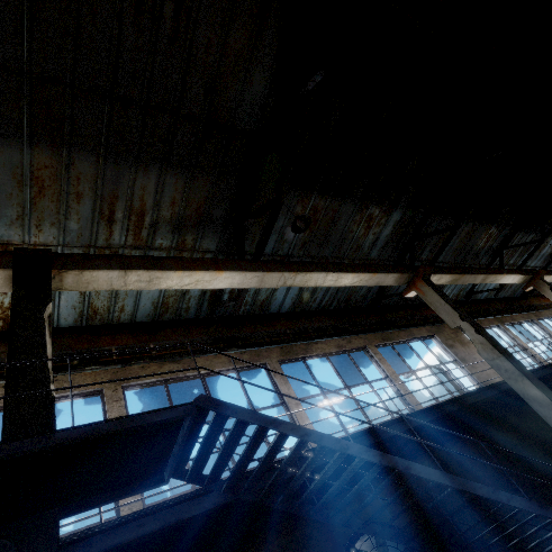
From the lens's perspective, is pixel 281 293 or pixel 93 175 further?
pixel 281 293

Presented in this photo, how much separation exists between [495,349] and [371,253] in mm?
4933

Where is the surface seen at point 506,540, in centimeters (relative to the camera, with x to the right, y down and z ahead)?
(510, 583, 772)

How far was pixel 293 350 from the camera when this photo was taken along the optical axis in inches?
434

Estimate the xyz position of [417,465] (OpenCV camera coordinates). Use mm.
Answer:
(1442, 1923, 3591)

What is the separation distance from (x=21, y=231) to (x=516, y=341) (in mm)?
19817

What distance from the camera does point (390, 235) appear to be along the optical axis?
1231 centimetres

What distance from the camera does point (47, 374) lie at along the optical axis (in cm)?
461

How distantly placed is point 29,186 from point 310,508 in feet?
22.9

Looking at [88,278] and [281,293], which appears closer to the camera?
[88,278]

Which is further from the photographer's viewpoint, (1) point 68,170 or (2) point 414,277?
(2) point 414,277

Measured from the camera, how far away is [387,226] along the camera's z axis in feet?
39.1

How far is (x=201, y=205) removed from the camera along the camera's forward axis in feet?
27.8

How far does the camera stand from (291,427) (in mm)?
3463

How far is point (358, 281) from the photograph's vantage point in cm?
1004

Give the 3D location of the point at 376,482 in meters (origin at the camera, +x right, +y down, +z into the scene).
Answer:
(2.37, 4.85, 8.39)

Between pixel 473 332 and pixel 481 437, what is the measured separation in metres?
3.74

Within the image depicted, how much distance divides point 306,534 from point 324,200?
25.4ft

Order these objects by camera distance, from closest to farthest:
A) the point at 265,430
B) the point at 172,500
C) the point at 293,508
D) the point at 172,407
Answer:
the point at 172,407 < the point at 265,430 < the point at 293,508 < the point at 172,500

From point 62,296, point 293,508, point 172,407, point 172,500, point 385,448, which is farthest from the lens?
point 62,296

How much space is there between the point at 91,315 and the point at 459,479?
846 centimetres

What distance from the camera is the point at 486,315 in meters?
17.8

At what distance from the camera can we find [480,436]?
35.4 feet
